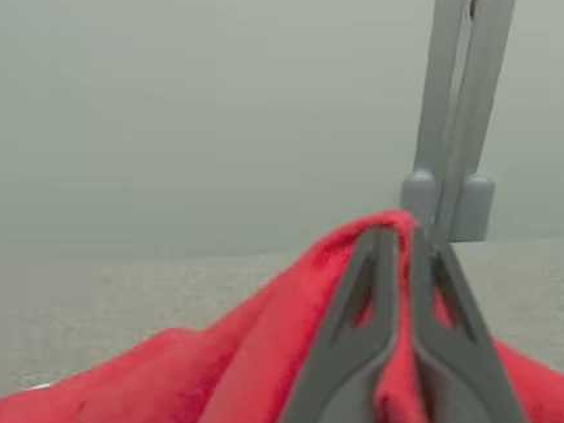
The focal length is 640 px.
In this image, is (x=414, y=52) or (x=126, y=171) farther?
(x=126, y=171)

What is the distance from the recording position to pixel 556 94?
0.683 m

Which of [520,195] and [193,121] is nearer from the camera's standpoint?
[193,121]

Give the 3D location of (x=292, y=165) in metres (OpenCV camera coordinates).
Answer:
(0.014, -0.052, 0.726)

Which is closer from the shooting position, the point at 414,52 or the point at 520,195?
the point at 414,52

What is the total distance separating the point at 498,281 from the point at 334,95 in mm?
333

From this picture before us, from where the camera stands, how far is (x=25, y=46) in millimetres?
625

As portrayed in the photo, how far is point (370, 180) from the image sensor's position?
74.6 cm

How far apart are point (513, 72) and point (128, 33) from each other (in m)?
0.395

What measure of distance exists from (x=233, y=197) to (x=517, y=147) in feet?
1.105

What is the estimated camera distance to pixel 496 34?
639mm

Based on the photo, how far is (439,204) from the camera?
77.2 cm

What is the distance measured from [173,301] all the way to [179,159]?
33.3cm

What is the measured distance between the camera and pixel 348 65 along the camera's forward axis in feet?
2.159

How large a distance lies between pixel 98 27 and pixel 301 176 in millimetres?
258

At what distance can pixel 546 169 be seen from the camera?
0.746m

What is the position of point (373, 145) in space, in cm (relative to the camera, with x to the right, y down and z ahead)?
(10.5, -7.6, 71.7)

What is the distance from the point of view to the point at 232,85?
0.662 metres

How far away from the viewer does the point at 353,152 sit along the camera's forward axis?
2.367ft

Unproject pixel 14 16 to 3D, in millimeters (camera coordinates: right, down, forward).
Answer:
(-235, -175, 608)

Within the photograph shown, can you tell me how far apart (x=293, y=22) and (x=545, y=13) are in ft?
0.850
